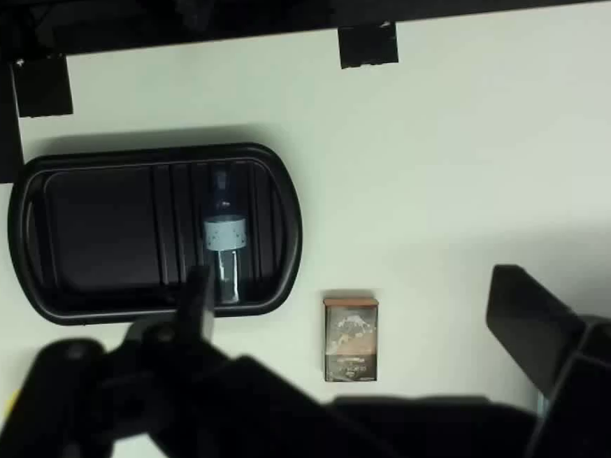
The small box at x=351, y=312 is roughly 4.8 centimeters across.
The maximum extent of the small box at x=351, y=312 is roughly 8.0 centimeters.
